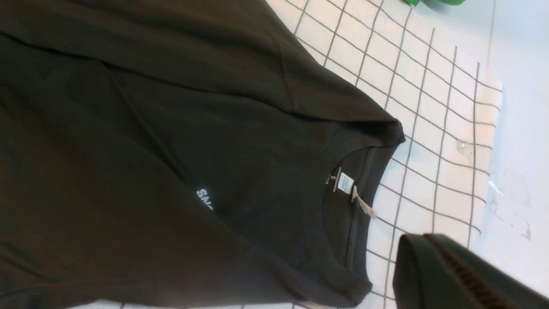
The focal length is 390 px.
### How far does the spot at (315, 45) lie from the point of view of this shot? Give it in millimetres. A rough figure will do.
476 millimetres

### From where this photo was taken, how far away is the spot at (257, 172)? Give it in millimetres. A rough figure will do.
392 millimetres

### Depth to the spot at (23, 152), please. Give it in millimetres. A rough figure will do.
308 millimetres

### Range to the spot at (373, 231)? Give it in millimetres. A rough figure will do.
435 millimetres

